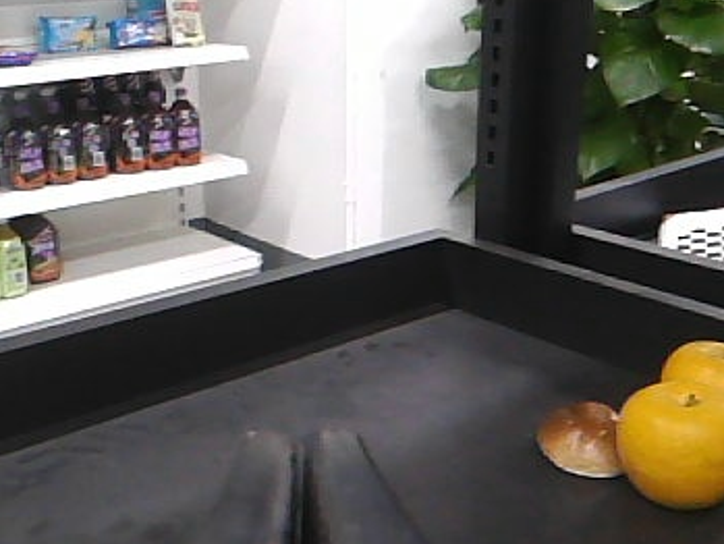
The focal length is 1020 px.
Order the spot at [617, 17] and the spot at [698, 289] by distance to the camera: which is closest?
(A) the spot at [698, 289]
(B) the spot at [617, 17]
A
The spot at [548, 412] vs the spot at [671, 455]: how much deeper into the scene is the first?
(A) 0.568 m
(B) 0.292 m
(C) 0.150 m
C
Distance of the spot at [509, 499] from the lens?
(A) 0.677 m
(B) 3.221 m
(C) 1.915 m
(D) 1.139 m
A
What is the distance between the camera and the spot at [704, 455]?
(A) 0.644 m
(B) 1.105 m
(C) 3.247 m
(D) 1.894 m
A
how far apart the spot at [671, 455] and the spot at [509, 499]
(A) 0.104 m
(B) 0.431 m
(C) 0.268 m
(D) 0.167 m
A
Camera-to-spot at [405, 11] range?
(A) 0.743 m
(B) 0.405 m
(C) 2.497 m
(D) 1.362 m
C
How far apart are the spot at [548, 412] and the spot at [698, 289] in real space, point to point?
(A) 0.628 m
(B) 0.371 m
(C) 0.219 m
C
